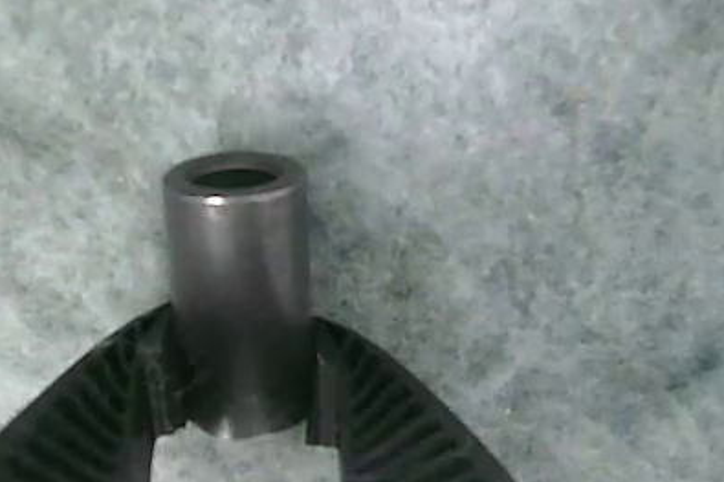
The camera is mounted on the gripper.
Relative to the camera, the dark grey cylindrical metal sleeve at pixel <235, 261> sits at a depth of 102 millimetres.
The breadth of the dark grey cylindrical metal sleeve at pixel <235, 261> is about 18 millimetres.
